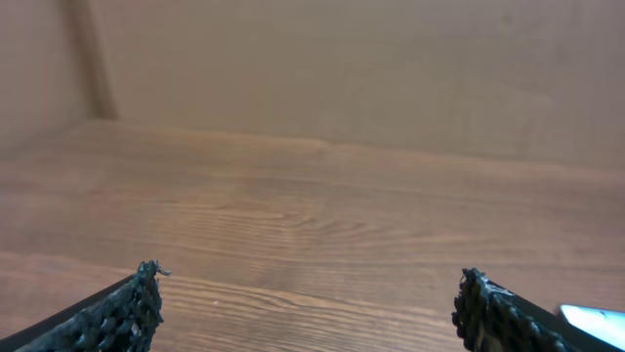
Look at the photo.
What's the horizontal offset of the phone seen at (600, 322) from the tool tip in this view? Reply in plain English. Relative to the jaws, the side-to-side position of the phone seen at (600, 322) is 25.9 cm right.
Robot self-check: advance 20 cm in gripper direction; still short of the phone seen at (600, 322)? no
